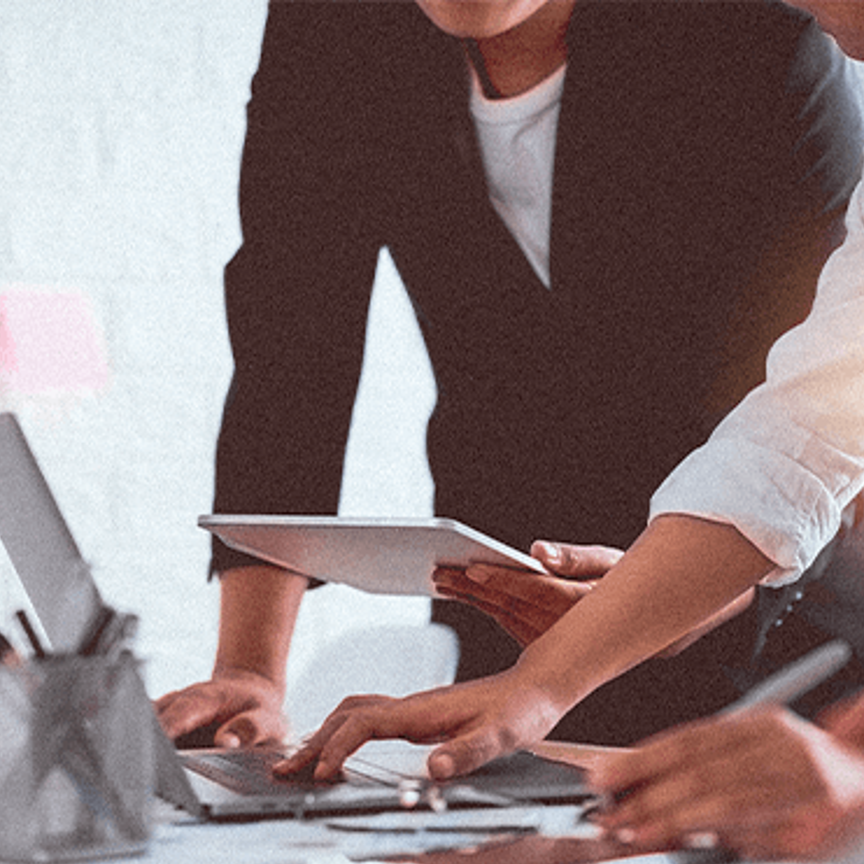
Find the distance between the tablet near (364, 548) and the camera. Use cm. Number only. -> 138
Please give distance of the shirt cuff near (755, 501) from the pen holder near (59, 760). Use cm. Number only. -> 51
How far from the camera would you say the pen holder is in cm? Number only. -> 97
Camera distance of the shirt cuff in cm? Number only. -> 130
